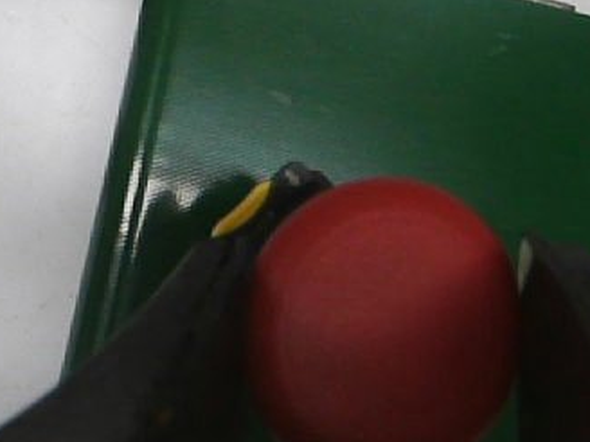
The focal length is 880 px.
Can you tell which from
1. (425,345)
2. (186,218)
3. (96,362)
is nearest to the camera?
(96,362)

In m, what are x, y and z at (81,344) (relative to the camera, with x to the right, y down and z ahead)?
(-0.047, 0.027, 0.208)

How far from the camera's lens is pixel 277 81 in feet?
0.697

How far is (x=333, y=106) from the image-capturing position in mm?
215

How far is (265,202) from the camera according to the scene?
175 mm

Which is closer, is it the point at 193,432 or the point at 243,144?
the point at 193,432

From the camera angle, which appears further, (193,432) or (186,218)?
(186,218)

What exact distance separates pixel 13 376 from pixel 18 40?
97mm

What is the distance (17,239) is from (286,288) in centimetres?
17.2

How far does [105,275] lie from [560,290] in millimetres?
125

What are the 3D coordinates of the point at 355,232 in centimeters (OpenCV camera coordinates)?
(0.8, 0.2, 11.8)

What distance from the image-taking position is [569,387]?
101mm

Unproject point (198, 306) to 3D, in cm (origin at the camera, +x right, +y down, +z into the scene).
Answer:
(-1.1, 0.9, 10.4)

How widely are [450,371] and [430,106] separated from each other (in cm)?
11.5

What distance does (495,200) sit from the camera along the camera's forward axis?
0.223 metres

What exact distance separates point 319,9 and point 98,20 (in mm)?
88

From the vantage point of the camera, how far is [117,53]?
0.273 m

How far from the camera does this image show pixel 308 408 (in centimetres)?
11.6

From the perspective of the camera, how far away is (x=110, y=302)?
205 mm

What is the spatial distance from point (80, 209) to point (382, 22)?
0.364 ft

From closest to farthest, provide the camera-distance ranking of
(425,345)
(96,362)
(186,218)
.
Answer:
(96,362)
(425,345)
(186,218)

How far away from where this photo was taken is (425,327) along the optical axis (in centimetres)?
11.5

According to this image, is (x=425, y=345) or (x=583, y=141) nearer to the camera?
(x=425, y=345)
